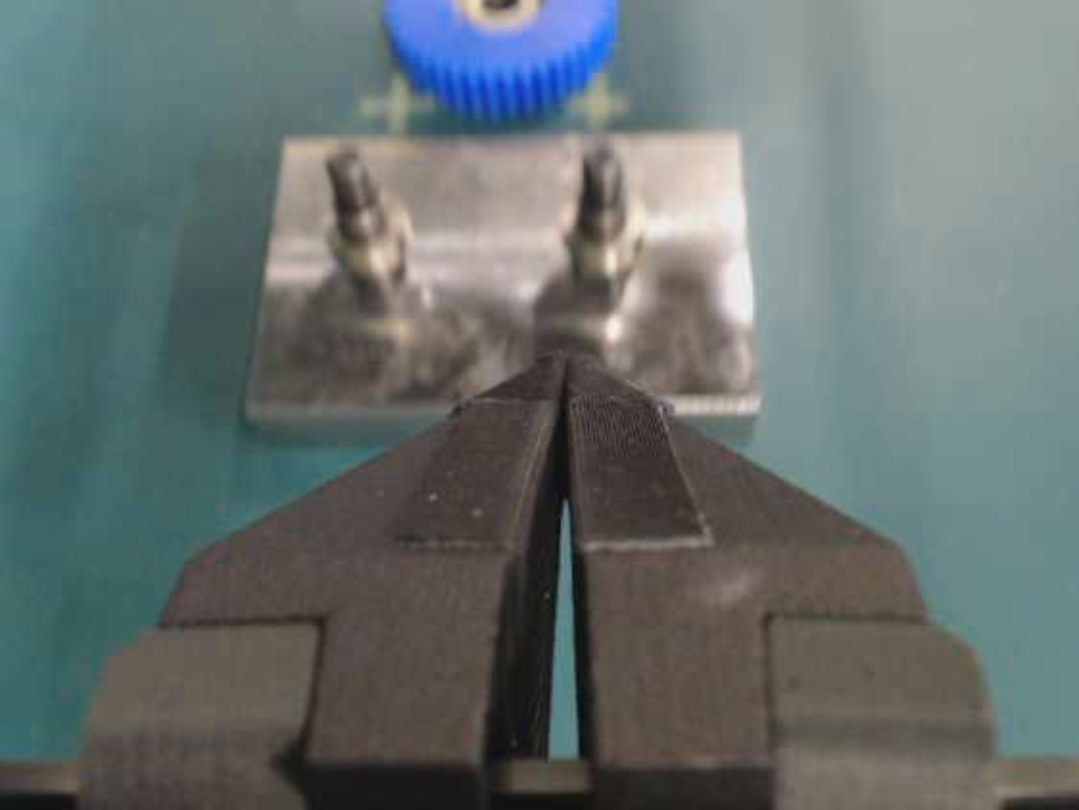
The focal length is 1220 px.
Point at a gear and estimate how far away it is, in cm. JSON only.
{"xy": [502, 2], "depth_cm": 38.4}
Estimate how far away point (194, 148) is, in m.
0.377
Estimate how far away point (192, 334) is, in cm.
34.6
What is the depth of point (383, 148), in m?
0.354
